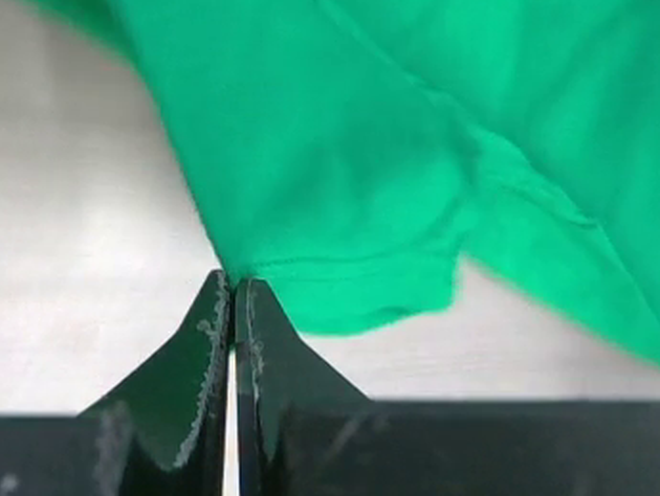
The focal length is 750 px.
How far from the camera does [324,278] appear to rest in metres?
0.321

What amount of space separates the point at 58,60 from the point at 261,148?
0.080 m

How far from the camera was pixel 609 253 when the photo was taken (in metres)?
0.394

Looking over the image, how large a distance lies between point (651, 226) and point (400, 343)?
152 millimetres

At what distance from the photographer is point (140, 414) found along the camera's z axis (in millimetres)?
80

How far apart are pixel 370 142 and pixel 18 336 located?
0.158 metres

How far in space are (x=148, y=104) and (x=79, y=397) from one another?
120 mm

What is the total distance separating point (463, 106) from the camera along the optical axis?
0.335 metres

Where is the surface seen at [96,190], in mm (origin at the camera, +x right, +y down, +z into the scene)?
(-89, -22, 278)

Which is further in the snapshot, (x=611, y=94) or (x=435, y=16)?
(x=611, y=94)

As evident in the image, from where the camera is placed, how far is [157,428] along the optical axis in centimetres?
7.6

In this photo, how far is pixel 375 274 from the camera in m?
0.337

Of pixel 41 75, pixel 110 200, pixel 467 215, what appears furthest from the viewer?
pixel 467 215

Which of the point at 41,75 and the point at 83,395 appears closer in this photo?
the point at 41,75

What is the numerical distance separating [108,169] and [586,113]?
22.8 centimetres

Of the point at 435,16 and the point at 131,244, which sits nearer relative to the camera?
the point at 131,244

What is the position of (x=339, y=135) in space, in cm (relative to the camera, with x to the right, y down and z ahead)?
(0.3, -4.5, 29.9)

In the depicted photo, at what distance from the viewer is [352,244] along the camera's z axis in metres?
0.318

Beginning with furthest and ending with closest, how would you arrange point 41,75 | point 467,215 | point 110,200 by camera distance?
point 467,215, point 110,200, point 41,75

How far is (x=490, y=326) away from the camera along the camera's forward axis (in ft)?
1.235

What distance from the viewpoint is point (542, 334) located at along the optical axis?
1.287 ft

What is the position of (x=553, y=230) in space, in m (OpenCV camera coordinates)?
(0.107, -0.009, 0.375)

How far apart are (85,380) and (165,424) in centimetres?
23.5
